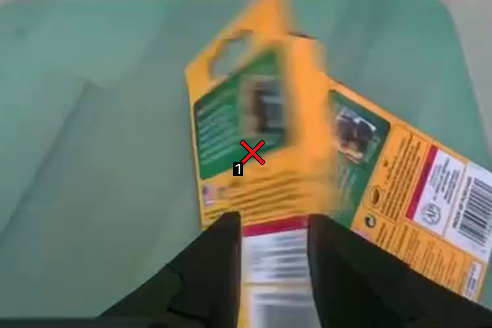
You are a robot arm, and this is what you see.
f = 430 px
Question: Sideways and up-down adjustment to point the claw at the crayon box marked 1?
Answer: Left 1 centimeter / up 1 centimeter.

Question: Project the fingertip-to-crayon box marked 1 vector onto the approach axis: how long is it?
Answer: 3 centimeters.

